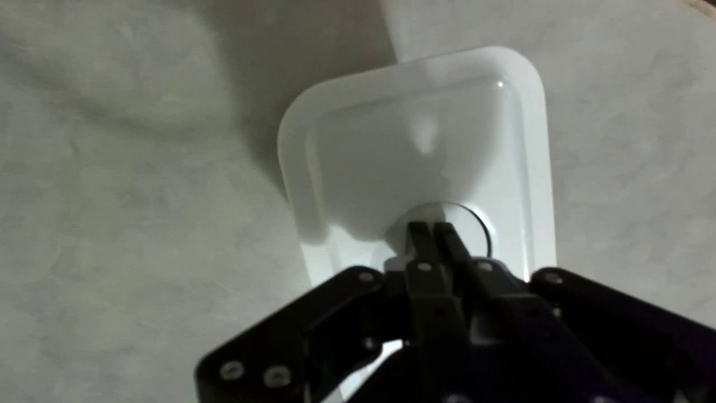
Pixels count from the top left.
- Measure how far point (669, 143) and point (109, 210) are from each other. (in meters)
- It comes to 0.467 m.
- Which object lies further away from the lens, point (169, 375) or point (529, 86)?
- Point (169, 375), it's more distant.
- Which lies at the greater depth: point (154, 33) or point (669, 143)?
- That would be point (669, 143).
- How far away does point (109, 210) sit from the point where this was shot? (in meters)
- Maybe 0.299 m.
- For this image, determine the depth of point (492, 268). (in meters)
- Maybe 0.126 m.
- Could you estimate how far point (324, 179) is from the camera? (in meters)
- About 0.164 m.
- What distance is there between point (169, 375) and point (529, 86)? (in meters)
- I'd say 0.346 m.
- How much is the distance from point (492, 268) to point (324, 179)? (in meters)
- Somewhere around 0.073 m.
